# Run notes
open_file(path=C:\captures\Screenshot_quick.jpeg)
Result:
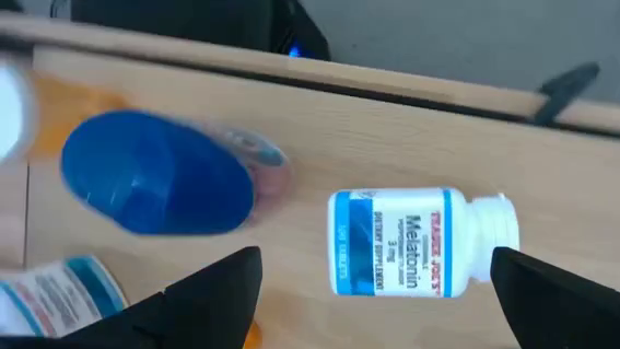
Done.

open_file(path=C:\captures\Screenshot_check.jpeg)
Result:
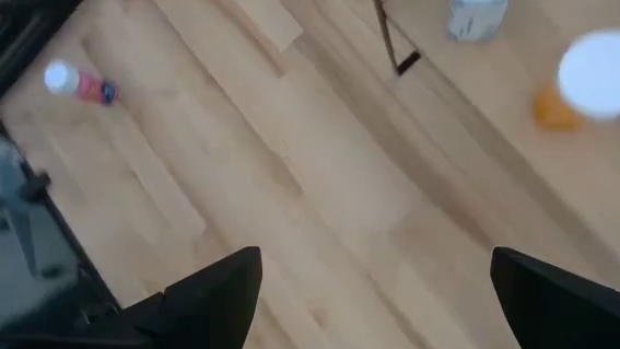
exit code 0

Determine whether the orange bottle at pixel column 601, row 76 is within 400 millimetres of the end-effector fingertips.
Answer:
Yes.
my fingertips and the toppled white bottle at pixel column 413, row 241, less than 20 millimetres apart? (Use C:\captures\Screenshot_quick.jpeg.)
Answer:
No.
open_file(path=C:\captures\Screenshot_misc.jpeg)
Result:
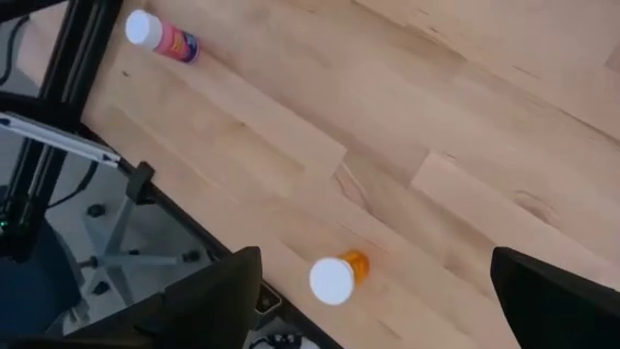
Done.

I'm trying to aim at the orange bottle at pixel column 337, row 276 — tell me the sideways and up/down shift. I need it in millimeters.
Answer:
left 20 and down 131
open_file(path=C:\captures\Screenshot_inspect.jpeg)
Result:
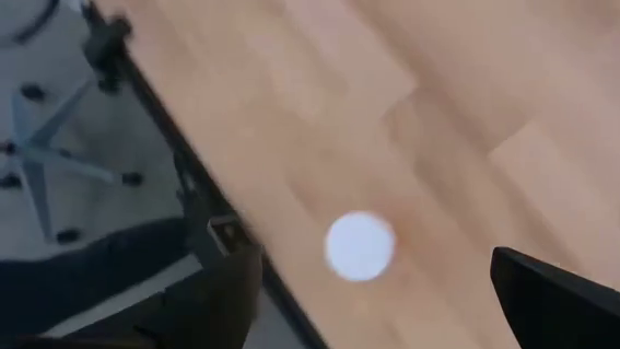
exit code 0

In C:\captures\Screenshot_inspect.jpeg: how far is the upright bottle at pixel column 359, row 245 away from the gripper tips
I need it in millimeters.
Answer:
124
